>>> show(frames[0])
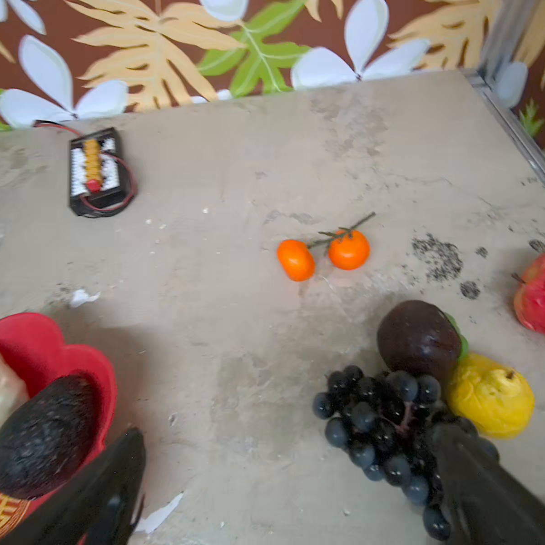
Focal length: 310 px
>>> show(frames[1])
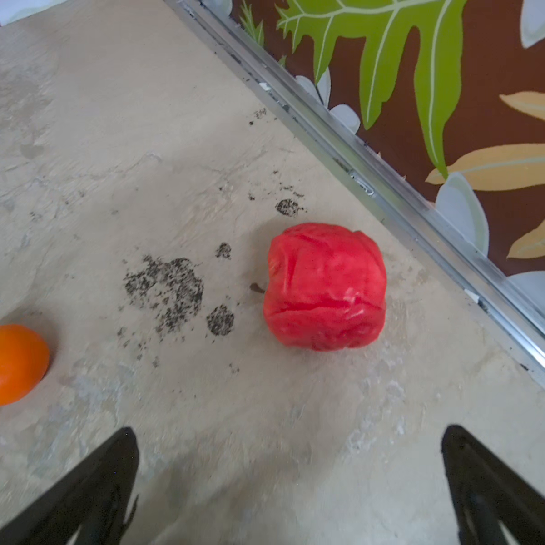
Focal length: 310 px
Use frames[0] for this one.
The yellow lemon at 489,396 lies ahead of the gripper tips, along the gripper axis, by 9.0cm.
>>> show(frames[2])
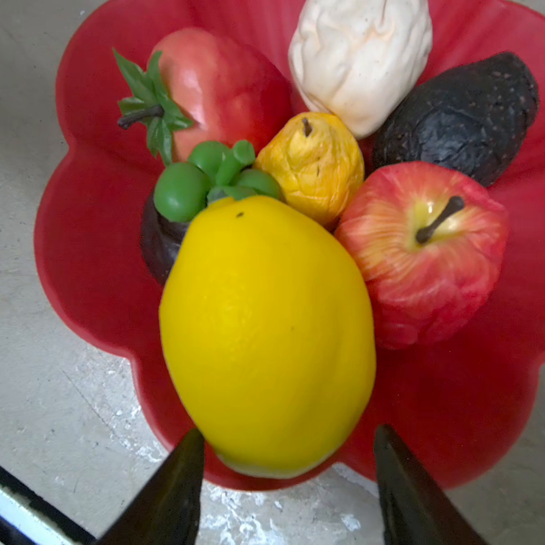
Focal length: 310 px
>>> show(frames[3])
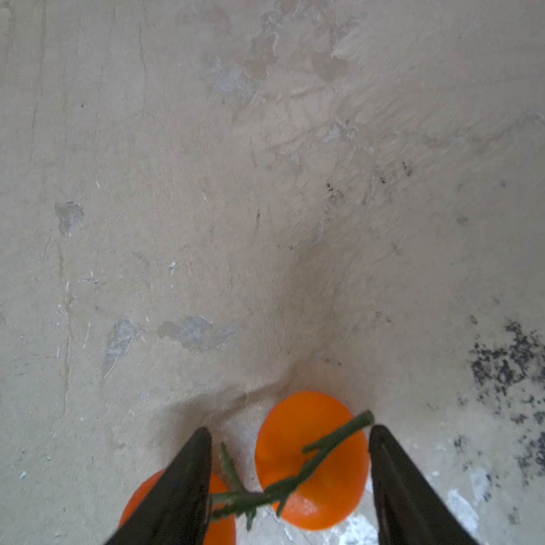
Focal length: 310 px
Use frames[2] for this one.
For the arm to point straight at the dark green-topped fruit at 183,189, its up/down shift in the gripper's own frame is 6.2cm up.
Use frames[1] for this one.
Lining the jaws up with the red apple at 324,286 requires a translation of 2.0cm right and 1.4cm up.
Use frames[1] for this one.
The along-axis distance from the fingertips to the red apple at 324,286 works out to 6.8cm.
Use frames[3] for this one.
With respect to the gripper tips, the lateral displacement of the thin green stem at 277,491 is 0.2cm left.
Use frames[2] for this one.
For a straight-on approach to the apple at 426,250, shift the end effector 4.9cm right and 4.6cm up.
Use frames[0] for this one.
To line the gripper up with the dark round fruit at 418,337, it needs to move 9.8cm right.
